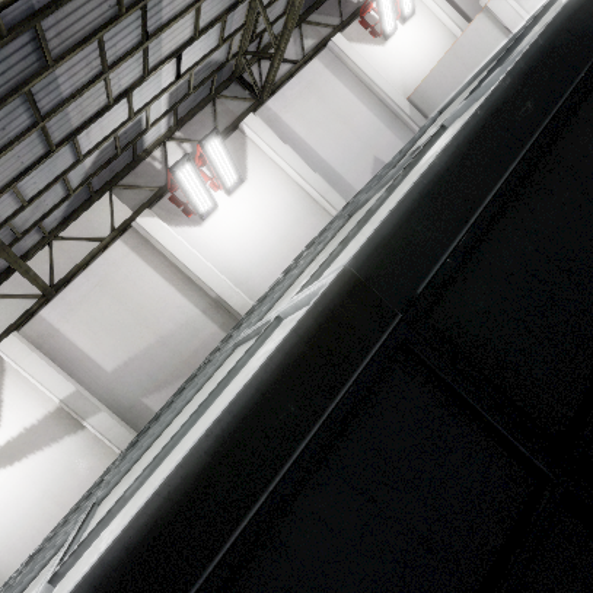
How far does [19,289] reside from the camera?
10.5 m

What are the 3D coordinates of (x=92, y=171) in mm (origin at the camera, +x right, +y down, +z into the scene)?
(-4565, -2773, 10489)

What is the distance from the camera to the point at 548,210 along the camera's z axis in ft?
8.02

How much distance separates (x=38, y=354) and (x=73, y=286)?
172cm

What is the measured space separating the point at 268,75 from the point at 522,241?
37.2 ft

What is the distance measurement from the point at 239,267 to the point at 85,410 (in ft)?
16.2

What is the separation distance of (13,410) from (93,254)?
387cm

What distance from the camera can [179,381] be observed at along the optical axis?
11.1 m

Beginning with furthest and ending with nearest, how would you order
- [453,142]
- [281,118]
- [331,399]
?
[281,118] → [453,142] → [331,399]

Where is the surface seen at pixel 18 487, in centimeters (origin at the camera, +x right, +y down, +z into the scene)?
(-590, 407, 970)

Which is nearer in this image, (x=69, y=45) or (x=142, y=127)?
(x=69, y=45)

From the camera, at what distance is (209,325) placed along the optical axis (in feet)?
37.8

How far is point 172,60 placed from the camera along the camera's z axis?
985 centimetres

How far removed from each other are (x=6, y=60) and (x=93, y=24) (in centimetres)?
152

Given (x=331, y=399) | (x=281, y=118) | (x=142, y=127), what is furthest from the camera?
(x=281, y=118)

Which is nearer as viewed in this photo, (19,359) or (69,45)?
(69,45)

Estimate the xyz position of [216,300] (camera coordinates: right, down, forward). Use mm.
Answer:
(-2018, 140, 11697)

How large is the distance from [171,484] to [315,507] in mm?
572

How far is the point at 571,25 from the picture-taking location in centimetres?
269

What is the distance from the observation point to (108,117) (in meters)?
9.38

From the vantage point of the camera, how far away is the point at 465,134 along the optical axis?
7.60 feet

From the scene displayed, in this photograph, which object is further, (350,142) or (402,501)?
(350,142)

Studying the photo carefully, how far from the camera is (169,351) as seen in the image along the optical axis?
11129 mm
